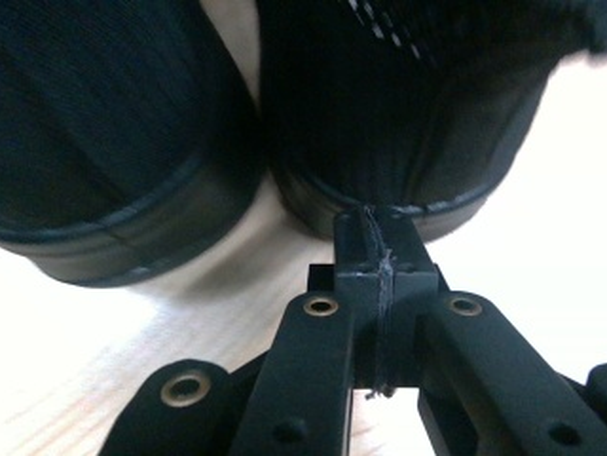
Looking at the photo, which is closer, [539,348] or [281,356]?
[281,356]

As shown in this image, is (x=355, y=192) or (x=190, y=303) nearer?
(x=355, y=192)

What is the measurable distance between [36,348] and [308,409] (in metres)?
0.133

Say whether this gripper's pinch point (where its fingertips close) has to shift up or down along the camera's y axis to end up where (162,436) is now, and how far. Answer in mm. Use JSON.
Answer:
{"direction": "down", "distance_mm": 19}

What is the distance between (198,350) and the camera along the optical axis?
14.5 centimetres

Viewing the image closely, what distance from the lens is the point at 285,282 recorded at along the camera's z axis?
150mm

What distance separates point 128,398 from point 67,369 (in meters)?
0.023

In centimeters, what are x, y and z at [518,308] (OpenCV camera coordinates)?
(7.9, 3.0, 14.6)

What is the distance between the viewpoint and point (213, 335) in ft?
0.480

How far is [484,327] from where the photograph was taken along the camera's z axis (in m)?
0.066

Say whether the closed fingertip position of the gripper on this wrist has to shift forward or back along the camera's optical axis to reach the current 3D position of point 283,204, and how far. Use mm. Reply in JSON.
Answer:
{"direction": "forward", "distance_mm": 44}

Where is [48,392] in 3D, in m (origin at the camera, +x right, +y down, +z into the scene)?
(-0.086, 0.056, 0.144)

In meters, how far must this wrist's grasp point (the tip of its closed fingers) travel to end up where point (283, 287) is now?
0.048

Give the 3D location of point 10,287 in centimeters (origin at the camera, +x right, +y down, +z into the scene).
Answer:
(-10.4, 2.1, 15.1)

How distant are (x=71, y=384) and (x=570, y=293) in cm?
18.0

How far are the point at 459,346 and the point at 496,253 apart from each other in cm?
10.0

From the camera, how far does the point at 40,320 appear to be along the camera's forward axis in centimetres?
14.9

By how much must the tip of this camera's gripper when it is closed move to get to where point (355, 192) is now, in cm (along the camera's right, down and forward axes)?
(-0.1, -1.7, 1.5)

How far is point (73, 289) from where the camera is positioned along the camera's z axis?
5.93 inches

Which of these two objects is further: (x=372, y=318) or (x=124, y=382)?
(x=124, y=382)

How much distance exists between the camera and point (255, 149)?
0.146 metres

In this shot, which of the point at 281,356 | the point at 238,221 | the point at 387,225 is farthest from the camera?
the point at 238,221

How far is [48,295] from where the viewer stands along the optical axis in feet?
0.493

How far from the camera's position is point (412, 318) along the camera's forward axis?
0.080 meters

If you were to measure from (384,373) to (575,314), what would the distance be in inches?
4.10

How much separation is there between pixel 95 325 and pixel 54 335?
1.4 cm

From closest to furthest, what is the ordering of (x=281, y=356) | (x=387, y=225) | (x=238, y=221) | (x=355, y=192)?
(x=281, y=356) < (x=387, y=225) < (x=355, y=192) < (x=238, y=221)
